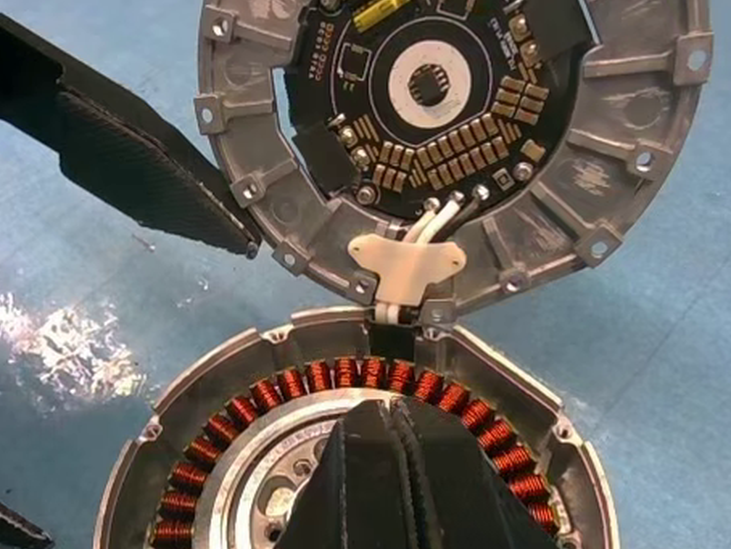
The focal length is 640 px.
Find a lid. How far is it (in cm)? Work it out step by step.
Pixel: (491, 115)
Edges: (211, 143), (681, 143)
Size in the image = 681 - 211 = 470 px
Physical size ≈ 9.1 cm
Depth = focal length × physical size / size in the image = 640 × 9.1 / 470 = 12.4 cm
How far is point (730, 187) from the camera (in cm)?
18.6
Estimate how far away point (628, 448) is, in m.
0.150
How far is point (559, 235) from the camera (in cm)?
12.5
